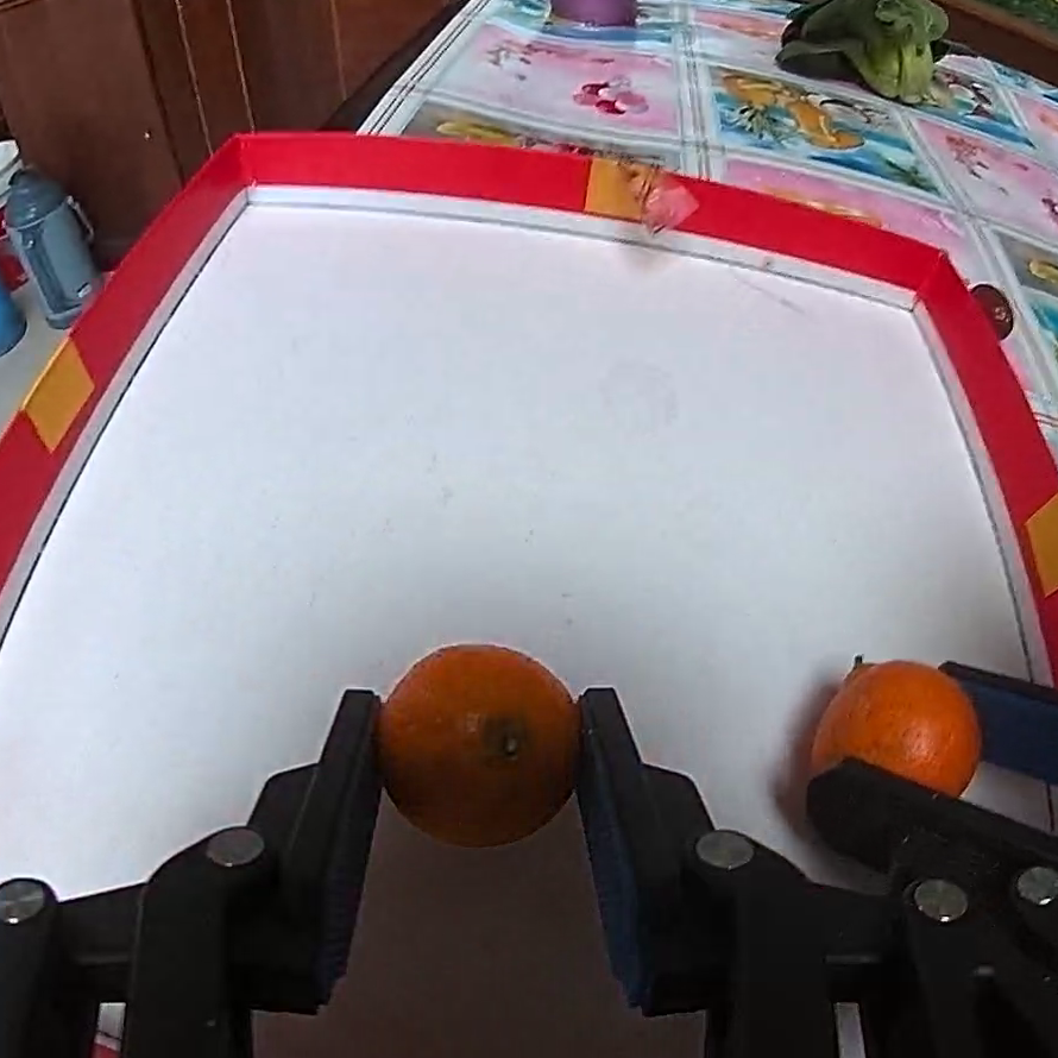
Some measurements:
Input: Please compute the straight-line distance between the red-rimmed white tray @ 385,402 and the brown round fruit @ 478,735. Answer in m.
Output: My estimate is 0.102 metres.
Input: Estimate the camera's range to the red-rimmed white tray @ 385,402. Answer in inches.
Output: 7.1 inches, roughly.
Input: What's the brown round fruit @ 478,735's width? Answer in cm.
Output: Somewhere near 3.1 centimetres.
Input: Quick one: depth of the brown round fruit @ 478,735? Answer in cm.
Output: That's 10.3 centimetres.
